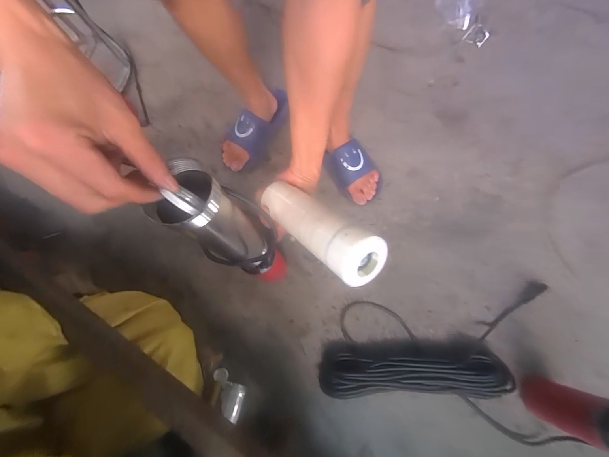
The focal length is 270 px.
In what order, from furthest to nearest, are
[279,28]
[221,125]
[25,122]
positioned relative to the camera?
[279,28] → [221,125] → [25,122]

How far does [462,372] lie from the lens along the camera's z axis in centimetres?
54.0

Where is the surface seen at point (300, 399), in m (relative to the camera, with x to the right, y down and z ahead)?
(-0.010, 0.373, 0.588)

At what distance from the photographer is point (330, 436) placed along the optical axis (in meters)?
0.555

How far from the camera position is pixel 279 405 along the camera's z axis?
577 millimetres

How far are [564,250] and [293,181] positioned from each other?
71.2 cm

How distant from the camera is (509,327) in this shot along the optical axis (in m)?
0.615

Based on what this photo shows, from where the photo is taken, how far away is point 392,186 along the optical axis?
0.728 metres

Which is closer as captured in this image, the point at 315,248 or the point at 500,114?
the point at 315,248

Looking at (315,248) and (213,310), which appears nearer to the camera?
(315,248)

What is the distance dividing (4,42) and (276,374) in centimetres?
63.6

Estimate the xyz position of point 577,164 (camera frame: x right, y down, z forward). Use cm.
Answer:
(71.5, -16.8, 70.5)

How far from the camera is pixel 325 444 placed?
1.796 ft

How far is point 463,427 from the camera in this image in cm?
58.2

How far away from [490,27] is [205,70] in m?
0.925

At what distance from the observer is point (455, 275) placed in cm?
66.5

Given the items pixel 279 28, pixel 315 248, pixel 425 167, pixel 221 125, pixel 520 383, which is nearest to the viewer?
pixel 315 248

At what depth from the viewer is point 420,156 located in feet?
2.473

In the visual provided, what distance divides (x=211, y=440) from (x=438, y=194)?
0.707 meters

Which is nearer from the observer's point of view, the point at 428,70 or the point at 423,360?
the point at 423,360

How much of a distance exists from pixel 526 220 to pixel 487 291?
8.76 inches

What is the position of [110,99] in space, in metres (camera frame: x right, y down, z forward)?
(-0.144, -0.096, 0.200)

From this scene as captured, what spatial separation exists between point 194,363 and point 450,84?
1.037 metres
